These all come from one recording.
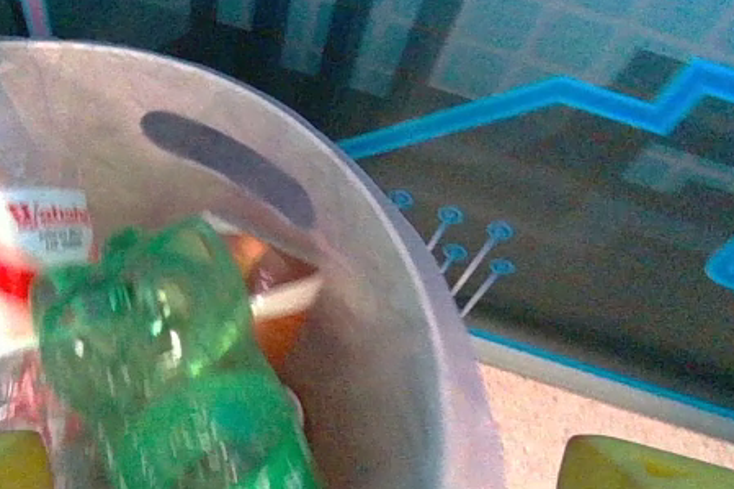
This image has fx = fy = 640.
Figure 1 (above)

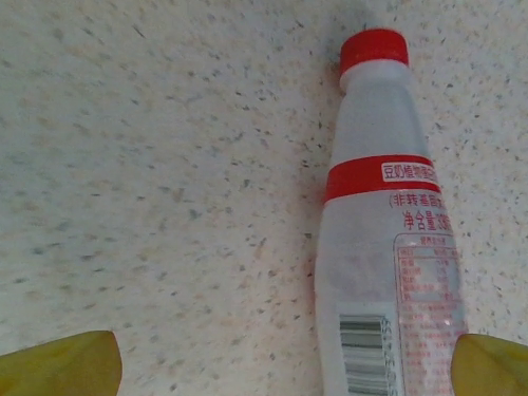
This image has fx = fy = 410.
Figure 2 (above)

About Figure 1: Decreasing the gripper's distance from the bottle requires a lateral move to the left.
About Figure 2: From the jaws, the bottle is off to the right as seen in the photo.
